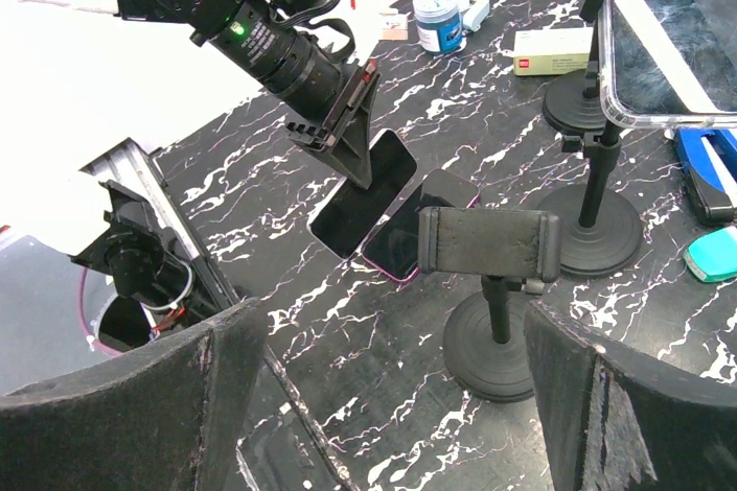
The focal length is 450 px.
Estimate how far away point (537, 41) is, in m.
0.596
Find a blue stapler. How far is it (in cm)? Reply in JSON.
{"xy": [731, 187], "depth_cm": 44.7}
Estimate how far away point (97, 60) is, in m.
0.615
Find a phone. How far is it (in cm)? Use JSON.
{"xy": [352, 208], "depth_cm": 50.1}
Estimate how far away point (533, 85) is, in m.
0.607
